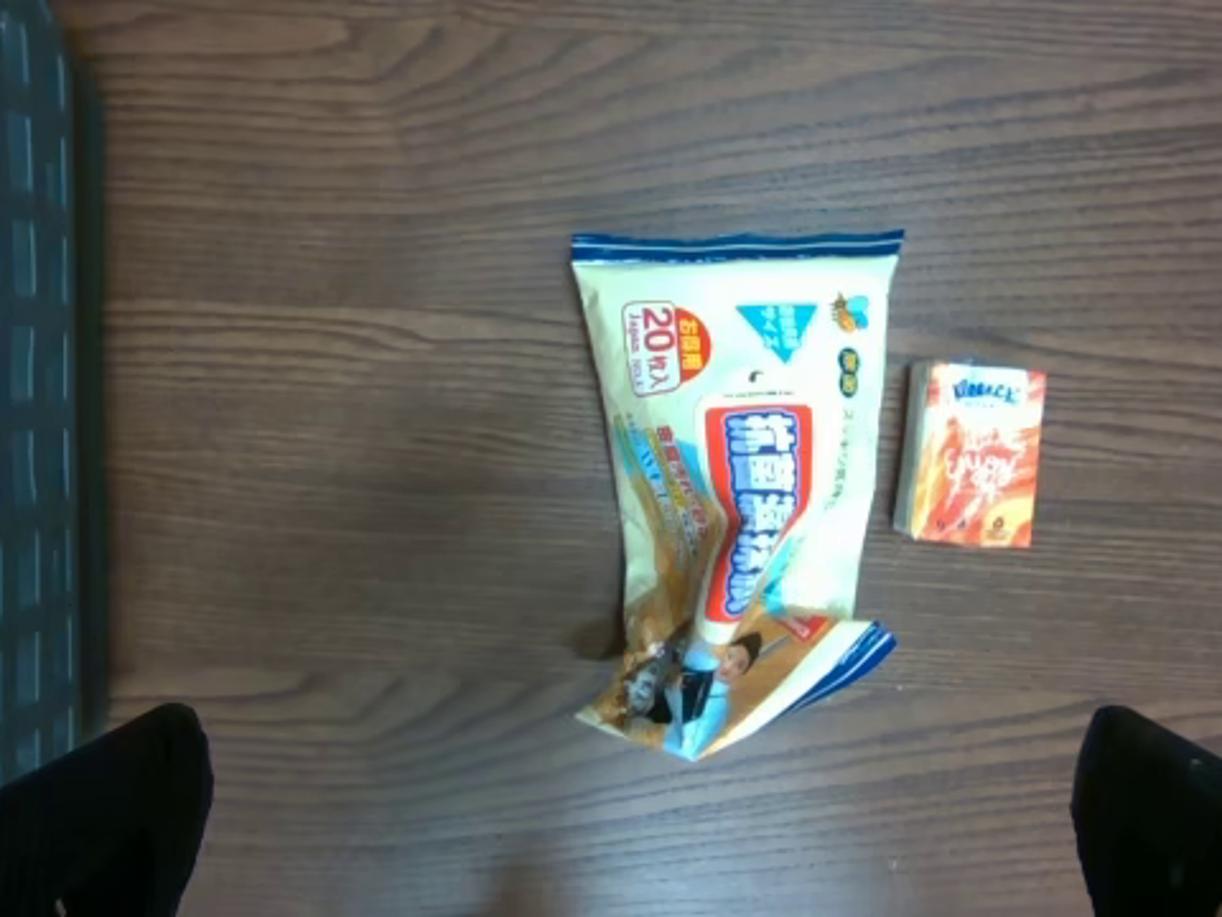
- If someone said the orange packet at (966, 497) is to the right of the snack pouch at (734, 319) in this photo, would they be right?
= yes
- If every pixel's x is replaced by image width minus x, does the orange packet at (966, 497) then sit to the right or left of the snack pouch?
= left
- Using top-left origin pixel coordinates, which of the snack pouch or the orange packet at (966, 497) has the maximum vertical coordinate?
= the orange packet
